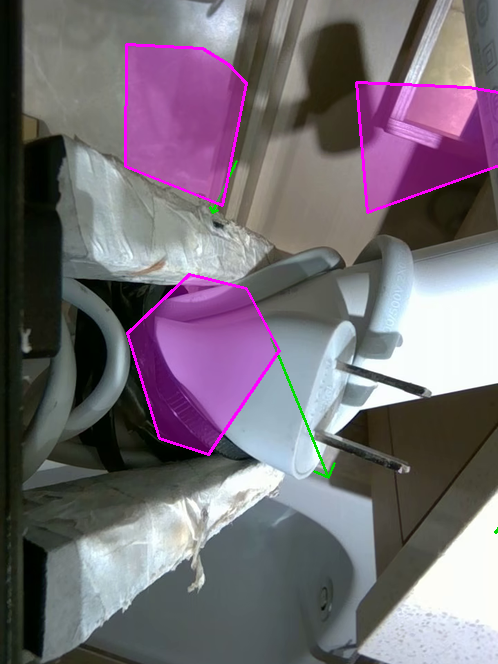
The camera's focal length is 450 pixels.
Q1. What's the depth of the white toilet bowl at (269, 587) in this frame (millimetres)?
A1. 1027 mm.

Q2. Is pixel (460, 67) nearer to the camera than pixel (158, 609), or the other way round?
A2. Pixel (460, 67).

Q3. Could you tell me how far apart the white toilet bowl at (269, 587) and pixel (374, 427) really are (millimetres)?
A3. 651 mm.

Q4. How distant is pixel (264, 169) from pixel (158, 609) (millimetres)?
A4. 994 mm.

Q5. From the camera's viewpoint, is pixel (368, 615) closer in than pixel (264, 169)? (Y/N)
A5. Y.

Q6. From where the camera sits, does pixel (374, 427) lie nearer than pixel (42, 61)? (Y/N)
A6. Y.

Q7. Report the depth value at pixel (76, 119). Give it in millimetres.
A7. 1009 mm.

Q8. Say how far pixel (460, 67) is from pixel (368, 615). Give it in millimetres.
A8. 641 mm.

